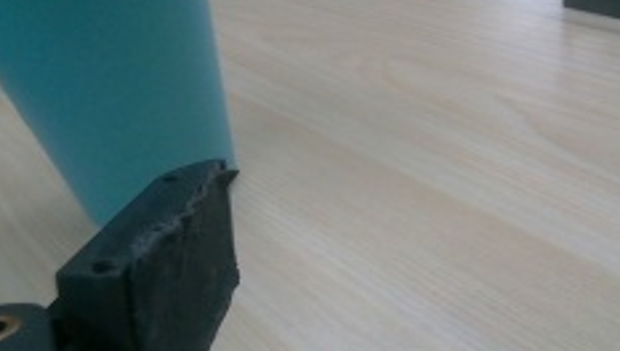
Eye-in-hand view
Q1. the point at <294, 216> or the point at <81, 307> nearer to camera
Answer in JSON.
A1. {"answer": "point at <81, 307>"}

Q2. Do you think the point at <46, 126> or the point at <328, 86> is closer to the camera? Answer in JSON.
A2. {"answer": "point at <46, 126>"}

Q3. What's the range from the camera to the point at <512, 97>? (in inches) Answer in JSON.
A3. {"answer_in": 10.2}

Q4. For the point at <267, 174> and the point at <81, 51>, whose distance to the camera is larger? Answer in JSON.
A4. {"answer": "point at <267, 174>"}

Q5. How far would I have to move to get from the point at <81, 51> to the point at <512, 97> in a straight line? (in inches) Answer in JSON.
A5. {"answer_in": 7.1}

